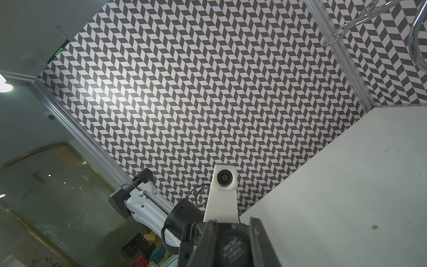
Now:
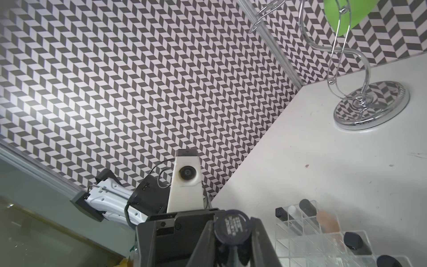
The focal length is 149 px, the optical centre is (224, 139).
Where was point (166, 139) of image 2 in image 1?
[204, 144]
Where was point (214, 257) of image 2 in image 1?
on the gripper
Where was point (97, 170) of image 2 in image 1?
[141, 161]
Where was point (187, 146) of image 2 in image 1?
[222, 154]
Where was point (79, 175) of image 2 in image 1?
[126, 163]
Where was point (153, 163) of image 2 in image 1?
[189, 164]
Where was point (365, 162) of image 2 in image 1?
out of view
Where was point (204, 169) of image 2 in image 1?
[236, 180]
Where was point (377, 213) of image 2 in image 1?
out of view
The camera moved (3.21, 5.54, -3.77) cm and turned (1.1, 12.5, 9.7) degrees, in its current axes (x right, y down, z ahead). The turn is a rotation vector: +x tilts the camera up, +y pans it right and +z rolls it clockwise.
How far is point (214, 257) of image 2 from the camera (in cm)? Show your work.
Same point in image 1: it moves with the camera, so can't triangulate
Estimated depth ≈ 6.9 cm
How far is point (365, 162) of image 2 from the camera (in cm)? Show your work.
Same point in image 1: out of view, so can't triangulate
Estimated depth ≈ 30.1 cm
